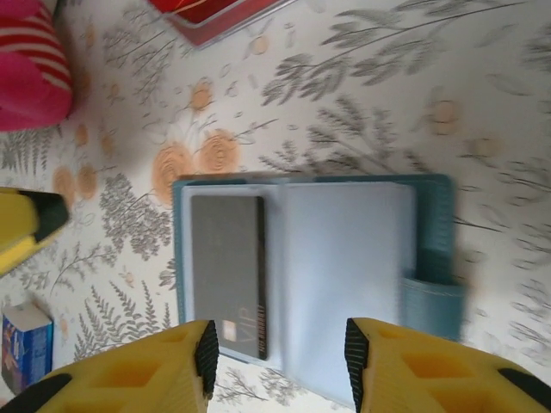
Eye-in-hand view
Pixel (118, 47) has a depth from the camera of 24.2 centimetres.
The 3D distance between pixel (172, 143) and pixel (213, 26) comes to 7.5 centimetres.
Looking through the camera, pixel (375, 133) is about 14.7 centimetres away.
Relative to the camera, pixel (455, 287) sits at a depth of 12.4 centimetres.
Seen from the camera, pixel (213, 26) lies at a depth of 18.3 centimetres.
Relative to the camera, pixel (172, 143) sits at a depth of 21.8 centimetres.
For pixel (312, 195) versus pixel (388, 233), the deeper object is pixel (312, 195).
